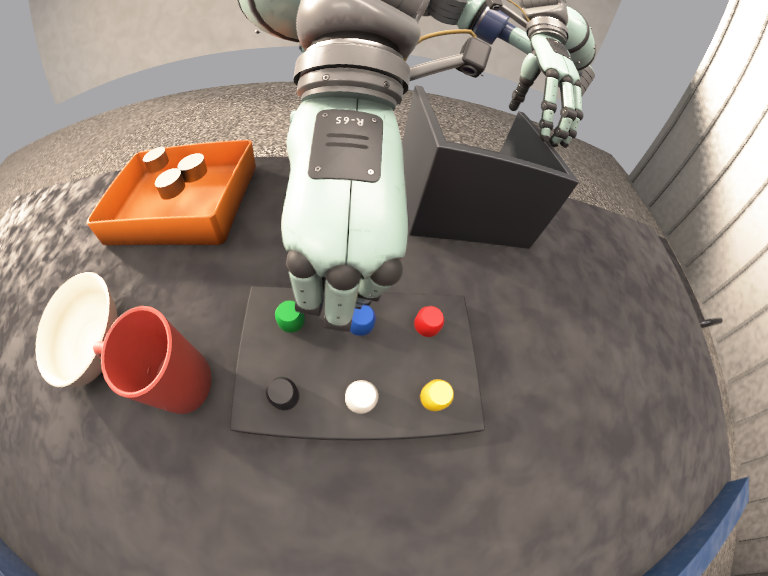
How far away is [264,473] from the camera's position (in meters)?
0.20

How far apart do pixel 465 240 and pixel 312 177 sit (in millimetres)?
276

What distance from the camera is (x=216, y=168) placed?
1.221 feet

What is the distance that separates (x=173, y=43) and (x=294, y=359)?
6.41 m

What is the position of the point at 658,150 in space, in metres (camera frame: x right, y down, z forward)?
(3.421, -1.713, 2.188)

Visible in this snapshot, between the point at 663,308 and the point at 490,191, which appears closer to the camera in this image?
the point at 490,191

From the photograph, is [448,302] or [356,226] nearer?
[356,226]

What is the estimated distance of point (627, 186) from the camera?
2694 mm

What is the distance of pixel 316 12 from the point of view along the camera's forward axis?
3.82 inches

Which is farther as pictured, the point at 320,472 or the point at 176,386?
the point at 320,472

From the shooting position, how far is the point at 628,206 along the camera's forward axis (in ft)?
7.77

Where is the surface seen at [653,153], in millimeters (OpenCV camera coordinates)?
(3379, -1686, 2260)

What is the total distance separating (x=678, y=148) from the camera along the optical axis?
1.87 meters

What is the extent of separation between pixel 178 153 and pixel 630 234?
88.1 cm

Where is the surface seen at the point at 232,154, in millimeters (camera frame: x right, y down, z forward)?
(-223, -197, 360)

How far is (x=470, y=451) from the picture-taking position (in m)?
0.23

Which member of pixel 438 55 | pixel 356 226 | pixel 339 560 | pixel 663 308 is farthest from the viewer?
pixel 438 55

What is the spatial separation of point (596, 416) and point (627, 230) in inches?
18.31

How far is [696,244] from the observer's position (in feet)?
6.04

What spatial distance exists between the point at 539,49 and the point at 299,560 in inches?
24.31

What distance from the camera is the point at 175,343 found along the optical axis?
0.17 metres

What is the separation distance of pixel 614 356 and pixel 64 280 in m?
0.78

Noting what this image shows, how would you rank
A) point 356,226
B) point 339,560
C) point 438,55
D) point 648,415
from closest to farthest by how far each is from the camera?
point 356,226 → point 339,560 → point 648,415 → point 438,55
